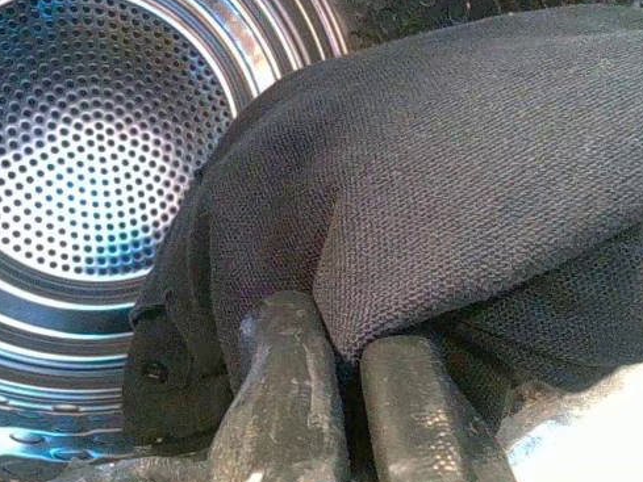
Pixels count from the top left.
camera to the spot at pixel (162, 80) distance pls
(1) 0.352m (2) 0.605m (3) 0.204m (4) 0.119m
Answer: (2) 0.605m
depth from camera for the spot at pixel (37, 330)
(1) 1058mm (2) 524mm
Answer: (2) 524mm
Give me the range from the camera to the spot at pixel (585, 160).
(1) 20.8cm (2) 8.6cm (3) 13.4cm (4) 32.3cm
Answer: (2) 8.6cm
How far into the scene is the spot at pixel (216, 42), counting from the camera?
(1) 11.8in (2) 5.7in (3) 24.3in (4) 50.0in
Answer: (3) 24.3in
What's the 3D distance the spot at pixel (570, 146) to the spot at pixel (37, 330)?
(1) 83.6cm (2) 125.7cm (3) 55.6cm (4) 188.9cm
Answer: (3) 55.6cm
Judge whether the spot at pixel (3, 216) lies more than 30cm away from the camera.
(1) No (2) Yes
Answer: (2) Yes
